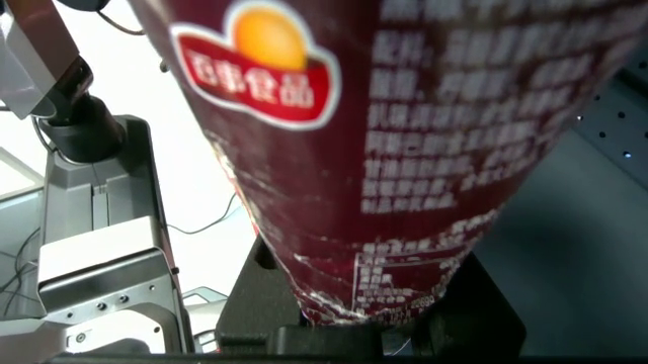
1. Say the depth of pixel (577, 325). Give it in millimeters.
Around 223 mm.
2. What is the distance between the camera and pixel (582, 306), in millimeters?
Roughly 229 mm from the viewpoint.
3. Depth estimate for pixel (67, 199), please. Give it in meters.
It's 0.455 m away.
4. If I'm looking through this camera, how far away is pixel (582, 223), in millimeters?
261 mm.
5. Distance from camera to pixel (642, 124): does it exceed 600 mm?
no
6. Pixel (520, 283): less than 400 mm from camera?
yes
